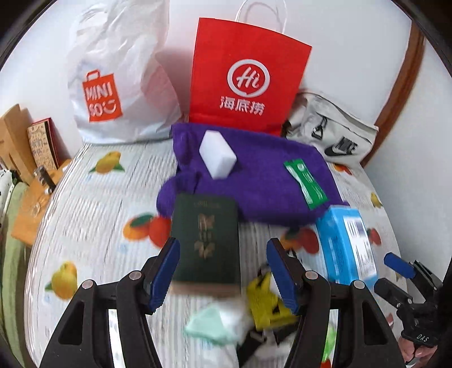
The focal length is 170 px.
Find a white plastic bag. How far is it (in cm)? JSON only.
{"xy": [123, 96], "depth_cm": 21.9}
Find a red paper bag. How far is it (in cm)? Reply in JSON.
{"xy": [248, 69], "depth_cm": 26.9}
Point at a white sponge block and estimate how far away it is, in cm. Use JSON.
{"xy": [219, 157], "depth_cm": 27.9}
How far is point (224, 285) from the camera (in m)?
0.16
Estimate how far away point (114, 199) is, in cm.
25.1
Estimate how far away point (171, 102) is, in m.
0.31
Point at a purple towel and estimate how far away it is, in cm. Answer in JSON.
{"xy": [267, 194], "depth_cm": 31.0}
